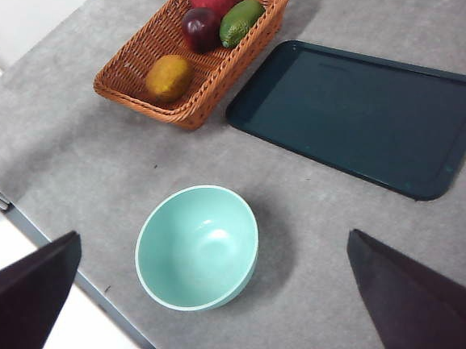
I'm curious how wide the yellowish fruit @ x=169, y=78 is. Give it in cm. 5.8
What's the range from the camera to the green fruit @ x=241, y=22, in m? 0.499
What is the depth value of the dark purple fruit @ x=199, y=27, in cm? 51.6
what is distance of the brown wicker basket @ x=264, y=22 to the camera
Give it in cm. 47.6
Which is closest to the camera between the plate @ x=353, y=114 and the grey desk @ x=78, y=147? plate
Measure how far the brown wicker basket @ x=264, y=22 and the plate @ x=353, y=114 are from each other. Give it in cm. 16.7
